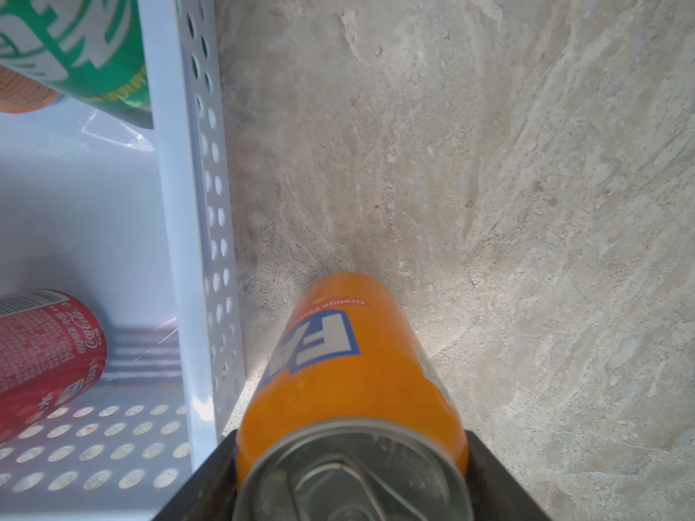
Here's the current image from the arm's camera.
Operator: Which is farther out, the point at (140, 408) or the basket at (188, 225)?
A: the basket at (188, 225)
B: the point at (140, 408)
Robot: B
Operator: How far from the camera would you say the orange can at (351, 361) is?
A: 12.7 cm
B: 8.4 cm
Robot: B
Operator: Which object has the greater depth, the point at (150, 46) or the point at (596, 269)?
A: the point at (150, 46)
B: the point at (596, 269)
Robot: B
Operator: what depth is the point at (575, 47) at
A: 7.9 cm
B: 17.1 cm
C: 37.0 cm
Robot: B
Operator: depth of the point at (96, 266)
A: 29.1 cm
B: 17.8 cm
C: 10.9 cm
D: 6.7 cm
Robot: B
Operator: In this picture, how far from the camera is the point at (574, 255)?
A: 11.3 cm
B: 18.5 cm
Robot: B
